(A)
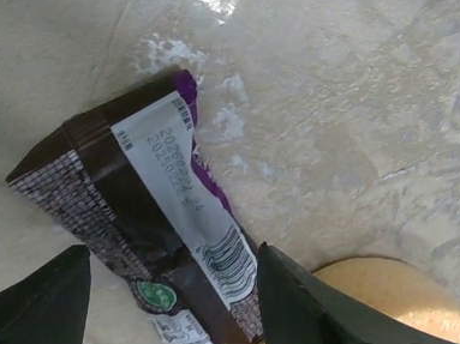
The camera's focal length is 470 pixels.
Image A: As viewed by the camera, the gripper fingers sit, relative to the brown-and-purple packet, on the right.
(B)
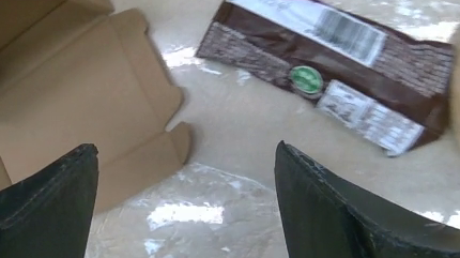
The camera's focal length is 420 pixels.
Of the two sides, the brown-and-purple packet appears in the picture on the right.
